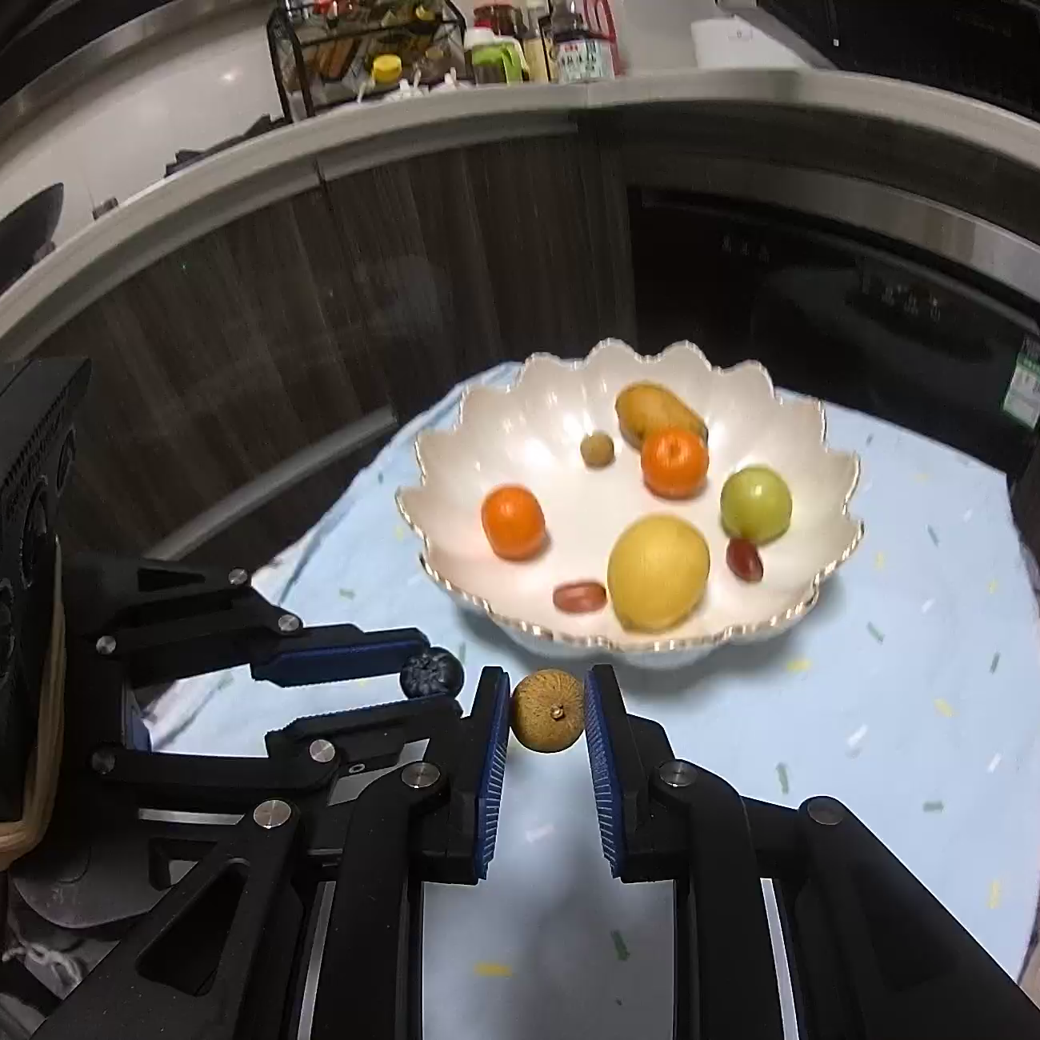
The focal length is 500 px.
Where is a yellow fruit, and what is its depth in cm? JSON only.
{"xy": [659, 561], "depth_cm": 24.2}
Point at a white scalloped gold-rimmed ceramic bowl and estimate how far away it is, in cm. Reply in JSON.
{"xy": [518, 434], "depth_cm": 37.2}
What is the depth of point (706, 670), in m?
0.254
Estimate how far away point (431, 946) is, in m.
0.168
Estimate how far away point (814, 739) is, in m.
0.214
